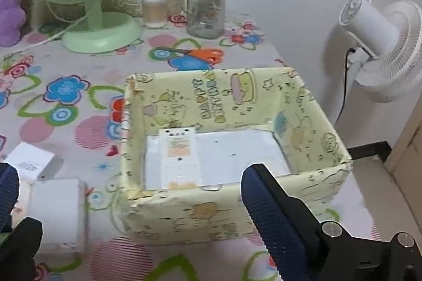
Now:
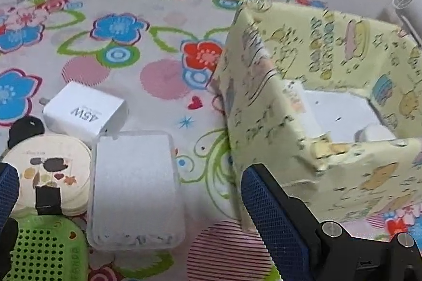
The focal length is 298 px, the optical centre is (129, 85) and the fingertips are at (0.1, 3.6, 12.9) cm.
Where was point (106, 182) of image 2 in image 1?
[36, 212]
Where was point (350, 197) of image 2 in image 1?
[186, 223]
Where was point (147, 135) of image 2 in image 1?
[65, 180]
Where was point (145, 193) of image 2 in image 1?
[60, 219]
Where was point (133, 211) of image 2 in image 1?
[52, 231]
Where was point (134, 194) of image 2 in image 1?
[53, 219]
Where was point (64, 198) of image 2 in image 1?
[14, 222]
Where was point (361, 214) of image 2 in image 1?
[230, 234]
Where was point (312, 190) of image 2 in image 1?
[140, 218]
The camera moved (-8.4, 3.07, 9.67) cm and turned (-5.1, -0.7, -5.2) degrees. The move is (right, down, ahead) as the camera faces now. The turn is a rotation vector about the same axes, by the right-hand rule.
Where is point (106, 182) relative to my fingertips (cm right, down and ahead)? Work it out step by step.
Same point in image 1: (36, 212)
Lens distortion: too large to triangulate
Depth by eye ≈ 17.8 cm
Right of the camera ≈ -1.4 cm
Down from the camera ≈ 6.0 cm
From the fingertips = (right, down, depth) − fingertips = (-1.4, 6.0, 17.8) − (0.1, 3.6, 12.9) = (-1.5, 2.4, 4.9) cm
Between the fingers? no
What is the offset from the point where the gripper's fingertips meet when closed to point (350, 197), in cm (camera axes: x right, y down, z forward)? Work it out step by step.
Same point in image 1: (186, 223)
Lens distortion: too large to triangulate
Depth by eye ≈ 12.2 cm
Right of the camera ≈ 12.2 cm
Down from the camera ≈ 6.2 cm
From the fingertips = (right, down, depth) − fingertips = (12.2, 6.2, 12.2) − (0.1, 3.6, 12.9) = (12.1, 2.6, -0.7) cm
Between the fingers? no
